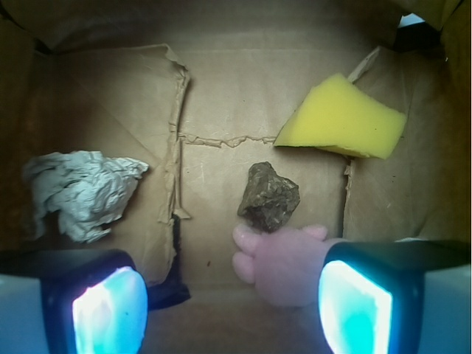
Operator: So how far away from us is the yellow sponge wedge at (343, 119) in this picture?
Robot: 12 cm
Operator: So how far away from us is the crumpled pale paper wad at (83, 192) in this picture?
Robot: 11 cm
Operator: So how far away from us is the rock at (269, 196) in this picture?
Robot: 13 cm
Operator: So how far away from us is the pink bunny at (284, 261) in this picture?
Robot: 12 cm
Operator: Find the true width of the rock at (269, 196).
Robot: 3 cm
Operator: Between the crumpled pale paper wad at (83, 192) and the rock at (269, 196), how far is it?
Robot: 9 cm
